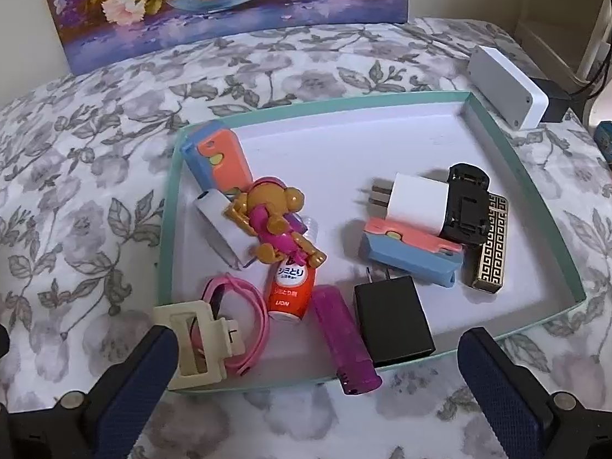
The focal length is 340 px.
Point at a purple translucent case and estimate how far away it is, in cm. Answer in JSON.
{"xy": [356, 371], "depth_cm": 16.3}
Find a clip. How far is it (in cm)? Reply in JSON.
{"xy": [222, 341], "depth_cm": 18.5}
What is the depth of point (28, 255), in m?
0.26
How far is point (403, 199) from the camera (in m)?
0.23
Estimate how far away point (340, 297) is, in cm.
21.3
